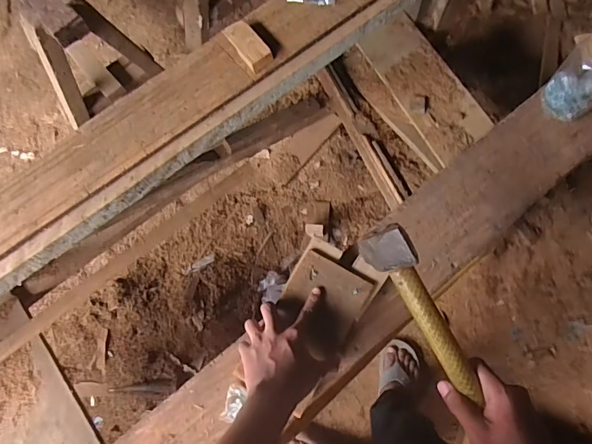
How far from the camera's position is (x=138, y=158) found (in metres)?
0.784

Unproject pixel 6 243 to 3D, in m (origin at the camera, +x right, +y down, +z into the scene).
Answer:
(-0.501, 0.037, 0.757)

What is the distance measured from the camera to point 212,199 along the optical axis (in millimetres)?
1100

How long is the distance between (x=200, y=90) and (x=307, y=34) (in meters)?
0.226

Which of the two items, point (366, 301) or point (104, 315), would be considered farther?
point (104, 315)

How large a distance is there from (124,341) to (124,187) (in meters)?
0.765

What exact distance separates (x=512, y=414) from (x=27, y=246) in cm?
77.4

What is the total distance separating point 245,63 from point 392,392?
35.90 inches

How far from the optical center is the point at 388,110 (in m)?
1.027

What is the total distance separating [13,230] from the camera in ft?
2.491

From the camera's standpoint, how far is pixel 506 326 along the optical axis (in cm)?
134.2

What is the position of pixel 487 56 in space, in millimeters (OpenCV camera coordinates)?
(649, -562, 1484)

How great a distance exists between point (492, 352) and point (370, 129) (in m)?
0.825

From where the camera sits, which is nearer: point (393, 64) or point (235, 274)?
point (393, 64)

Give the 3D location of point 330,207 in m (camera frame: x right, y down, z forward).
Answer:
(0.114, -0.047, 1.418)

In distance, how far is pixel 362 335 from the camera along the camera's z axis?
0.666 m

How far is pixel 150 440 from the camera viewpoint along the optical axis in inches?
25.42

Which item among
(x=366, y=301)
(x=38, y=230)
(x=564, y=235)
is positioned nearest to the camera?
(x=366, y=301)

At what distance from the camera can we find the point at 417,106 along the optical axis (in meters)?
1.005

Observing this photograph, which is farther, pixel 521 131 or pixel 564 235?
pixel 564 235

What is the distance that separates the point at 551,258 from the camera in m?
1.341

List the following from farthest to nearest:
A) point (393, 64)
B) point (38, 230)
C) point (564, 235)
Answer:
1. point (564, 235)
2. point (393, 64)
3. point (38, 230)

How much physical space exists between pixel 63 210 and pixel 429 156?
763 millimetres
